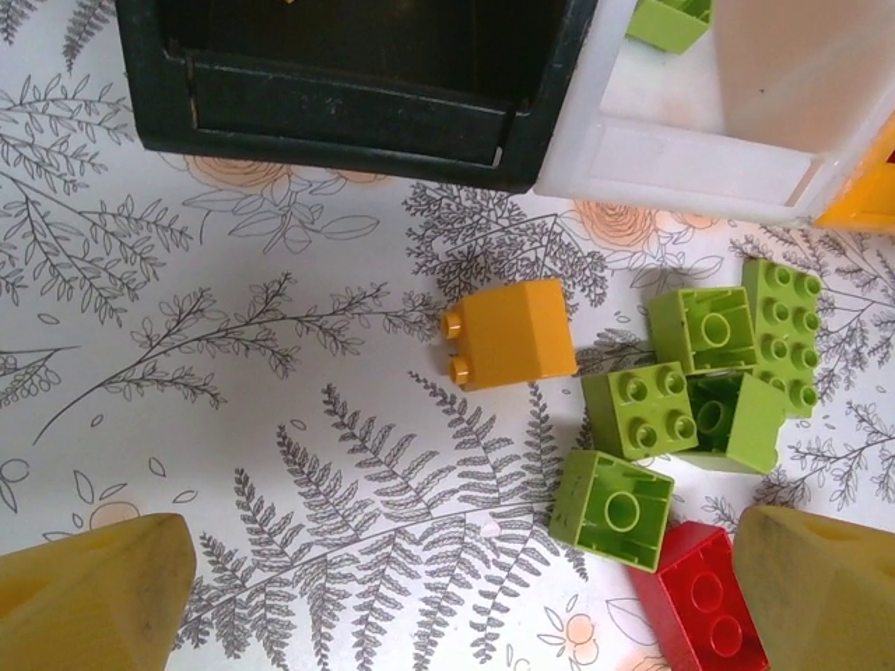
To correct an aim that landed on the green bricks when the orange-yellow brick at pixel (512, 334) was the target, which way in the image should it move, left or right?
left
To get the green bricks sliding toward the orange-yellow brick at pixel (512, 334), which side of it do I hit, left or right, camera view?
right
